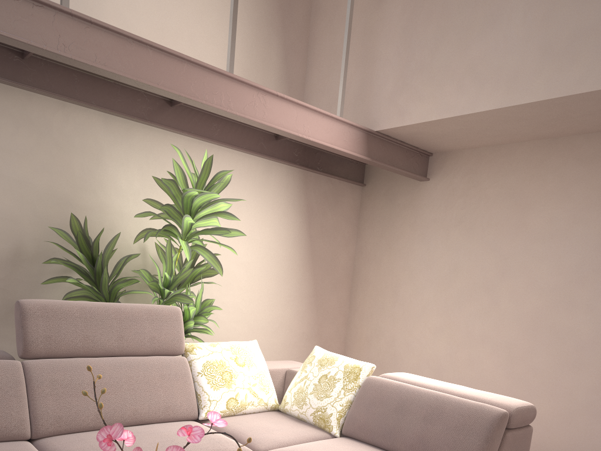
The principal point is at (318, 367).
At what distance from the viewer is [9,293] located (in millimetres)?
3059

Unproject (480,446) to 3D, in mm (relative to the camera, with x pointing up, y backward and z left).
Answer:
(-325, -2211, -675)

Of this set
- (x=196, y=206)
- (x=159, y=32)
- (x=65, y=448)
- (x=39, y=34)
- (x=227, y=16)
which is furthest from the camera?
(x=227, y=16)

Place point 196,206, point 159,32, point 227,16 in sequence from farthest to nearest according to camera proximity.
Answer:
1. point 227,16
2. point 159,32
3. point 196,206

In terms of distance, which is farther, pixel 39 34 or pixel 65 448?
pixel 39 34

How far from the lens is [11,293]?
10.1ft

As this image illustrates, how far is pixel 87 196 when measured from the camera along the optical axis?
3.25 metres

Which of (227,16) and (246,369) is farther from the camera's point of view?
(227,16)

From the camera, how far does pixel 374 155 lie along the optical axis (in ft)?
12.6

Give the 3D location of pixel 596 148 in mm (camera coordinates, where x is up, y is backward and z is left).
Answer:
(1376, -3338, -1741)

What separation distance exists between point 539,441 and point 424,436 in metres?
1.67

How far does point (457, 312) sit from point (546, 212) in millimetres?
933

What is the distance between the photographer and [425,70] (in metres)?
3.44

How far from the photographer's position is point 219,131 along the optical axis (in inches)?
147

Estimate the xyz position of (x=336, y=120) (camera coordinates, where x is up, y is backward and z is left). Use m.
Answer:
(1.64, -3.54, -0.12)

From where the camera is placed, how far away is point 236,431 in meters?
2.61

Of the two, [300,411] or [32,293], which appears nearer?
[300,411]

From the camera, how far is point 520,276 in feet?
12.2

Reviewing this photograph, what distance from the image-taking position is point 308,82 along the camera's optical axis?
168 inches

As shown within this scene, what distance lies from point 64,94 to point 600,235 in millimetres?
3321

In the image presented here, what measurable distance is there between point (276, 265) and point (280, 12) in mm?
1879

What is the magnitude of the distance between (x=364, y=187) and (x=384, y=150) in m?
0.88

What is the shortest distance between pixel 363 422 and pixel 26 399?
1.51m
